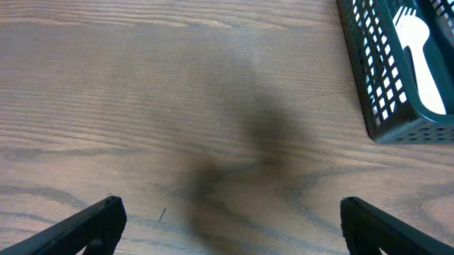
The side offset from the fingertips to the fork located at (x=412, y=28) works out to 230 millimeters to the right.
The forward offset of the fork located at (x=412, y=28) from the gripper's fingertips along the gripper's pointing direction is 242 millimeters.
From the fingertips, the distance to the black basket located at (x=401, y=122) comes to 175 millimeters.
The TCP, moving up or down in the tool frame to center on the fork located at (x=412, y=28), needs to go 58 millimeters up.
